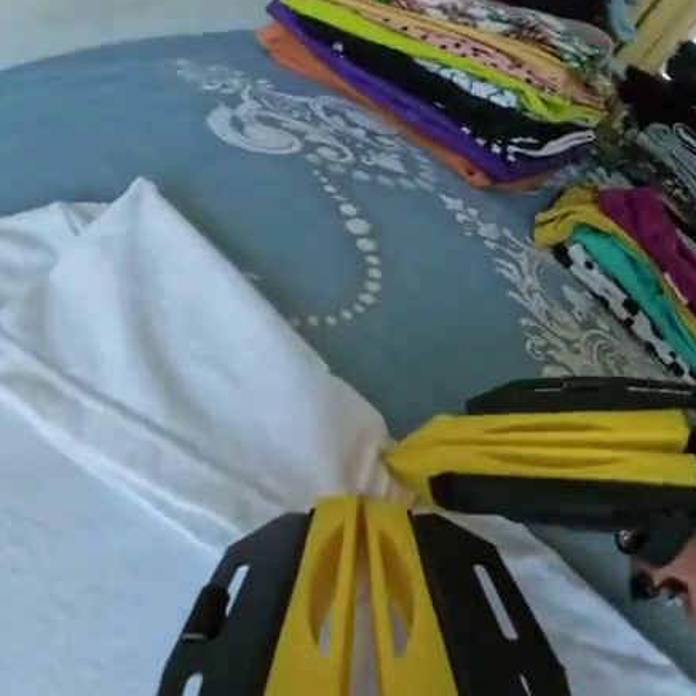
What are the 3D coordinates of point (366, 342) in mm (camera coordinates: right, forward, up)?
(14, 356, 5)

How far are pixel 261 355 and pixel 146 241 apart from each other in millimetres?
139

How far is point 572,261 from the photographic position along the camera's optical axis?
582mm

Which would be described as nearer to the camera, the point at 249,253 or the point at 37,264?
the point at 37,264

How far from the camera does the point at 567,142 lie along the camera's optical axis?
71.2 cm

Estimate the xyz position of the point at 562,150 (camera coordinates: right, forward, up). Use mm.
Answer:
(343, 706, 356)

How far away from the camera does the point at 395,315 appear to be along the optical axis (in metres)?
0.39

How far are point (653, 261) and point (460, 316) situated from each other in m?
0.33

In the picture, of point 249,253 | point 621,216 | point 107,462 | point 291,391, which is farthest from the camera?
point 621,216

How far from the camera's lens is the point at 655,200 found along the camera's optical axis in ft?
1.73

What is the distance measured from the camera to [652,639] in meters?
0.26

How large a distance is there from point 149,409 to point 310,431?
0.321ft

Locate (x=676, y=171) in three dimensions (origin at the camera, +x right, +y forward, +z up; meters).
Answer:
(0.679, 0.828, 0.446)

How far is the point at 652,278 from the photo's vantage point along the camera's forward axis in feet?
1.80

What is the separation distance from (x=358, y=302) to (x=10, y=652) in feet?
1.11

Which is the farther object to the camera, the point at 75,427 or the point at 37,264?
the point at 37,264

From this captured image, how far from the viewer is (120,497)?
0.702ft

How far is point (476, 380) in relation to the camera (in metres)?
0.37

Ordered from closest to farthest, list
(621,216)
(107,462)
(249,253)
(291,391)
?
(107,462) < (291,391) < (249,253) < (621,216)

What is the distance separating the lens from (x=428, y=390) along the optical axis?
0.34m

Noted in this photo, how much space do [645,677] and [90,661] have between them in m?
0.38

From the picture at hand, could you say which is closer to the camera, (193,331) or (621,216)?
(193,331)

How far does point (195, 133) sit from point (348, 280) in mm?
279
